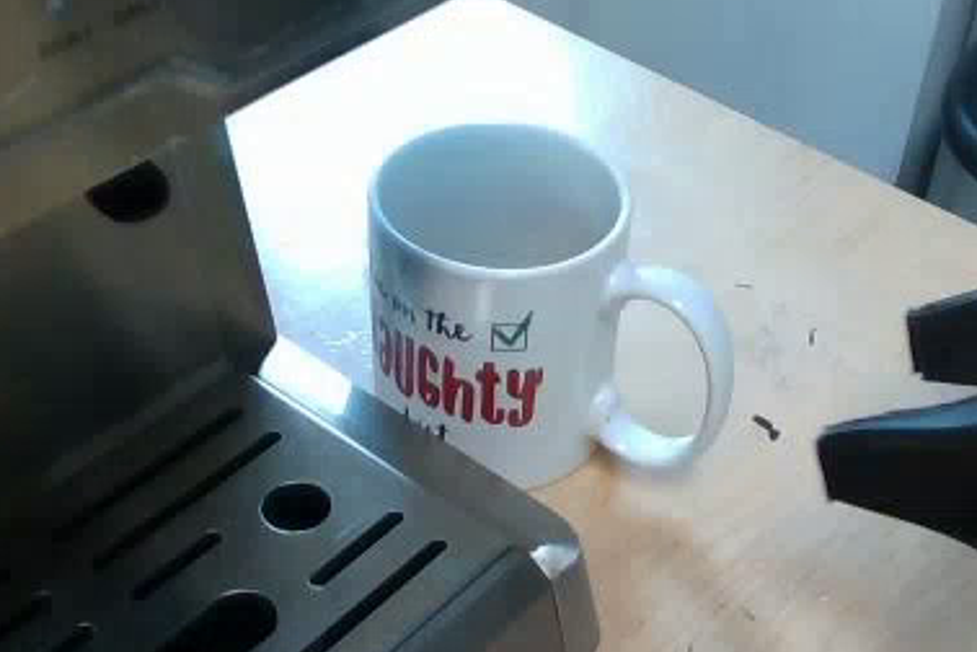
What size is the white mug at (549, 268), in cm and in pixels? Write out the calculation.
True span ≈ 11.3 cm
Opposite edges: (544, 130), (558, 476)
Span in the image = √((558 − 544)² + (476 − 130)²) = 346 px
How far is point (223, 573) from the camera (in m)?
0.411
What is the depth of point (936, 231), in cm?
64.6
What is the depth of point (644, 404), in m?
0.556
